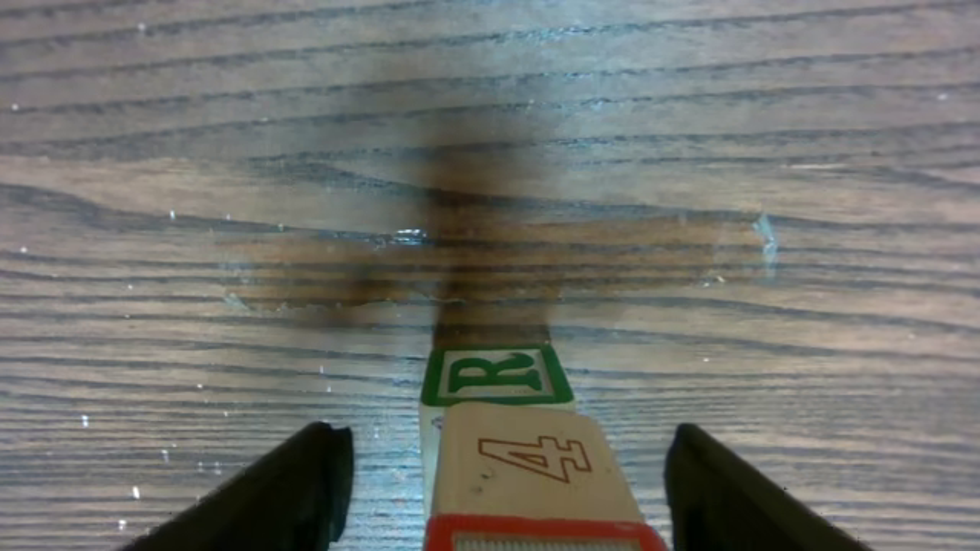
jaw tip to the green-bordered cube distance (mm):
17
